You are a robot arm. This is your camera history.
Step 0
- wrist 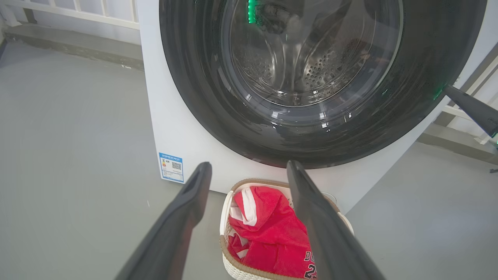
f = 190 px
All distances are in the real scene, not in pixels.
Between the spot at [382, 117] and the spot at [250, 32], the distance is 30 cm.
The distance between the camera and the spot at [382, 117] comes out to 35 cm.
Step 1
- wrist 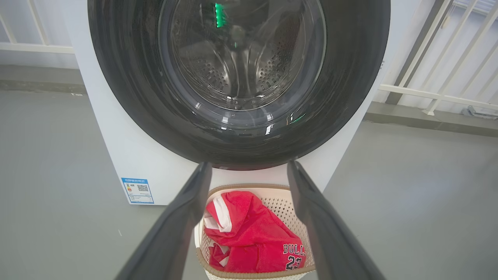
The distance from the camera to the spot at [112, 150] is 46 cm.
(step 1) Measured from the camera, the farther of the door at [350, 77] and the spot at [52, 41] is the spot at [52, 41].
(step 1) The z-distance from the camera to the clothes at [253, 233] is 48 cm.
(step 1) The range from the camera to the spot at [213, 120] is 43 cm.
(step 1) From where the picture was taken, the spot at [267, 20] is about 34 cm away.
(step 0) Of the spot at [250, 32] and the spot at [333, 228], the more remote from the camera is the spot at [250, 32].
